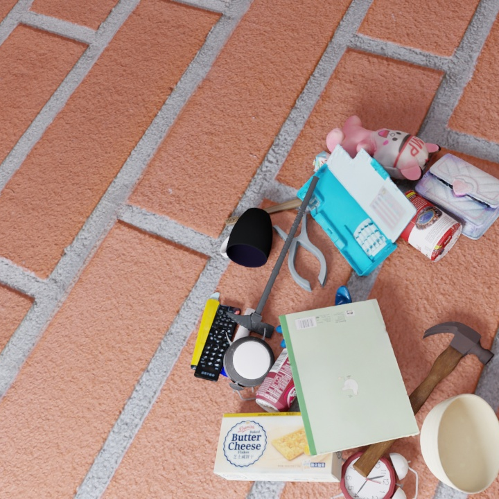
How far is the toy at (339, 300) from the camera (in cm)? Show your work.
Endpoints: (280, 342), (350, 294)
Actual span ~ 15.4 cm
Apparent span = sqrt((350 - 280)**2 + (342 - 294)**2) = 85 px
Focal length ~ 640 px
Distance from the camera = focal length * actual span / apparent span = 640 * 15.4 / 85 = 116.0 cm
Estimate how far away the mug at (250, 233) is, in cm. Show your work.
Endpoints: (251, 207), (251, 267)
Actual span ~ 11.8 cm
Apparent span = 267 - 207 = 60 px
Distance from the camera = focal length * actual span / apparent span = 640 * 11.8 / 60 = 125.9 cm
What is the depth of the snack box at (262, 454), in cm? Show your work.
Endpoints: (214, 460), (342, 462)
Actual span ~ 21.3 cm
Apparent span = sqrt((342 - 214)**2 + (462 - 460)**2) = 128 px
Distance from the camera = focal length * actual span / apparent span = 640 * 21.3 / 128 = 106.5 cm
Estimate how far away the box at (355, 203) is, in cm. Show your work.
Endpoints: (323, 163), (393, 251)
Actual span ~ 21.6 cm
Apparent span = sqrt((393 - 323)**2 + (251 - 163)**2) = 112 px
Distance from the camera = focal length * actual span / apparent span = 640 * 21.6 / 112 = 123.4 cm
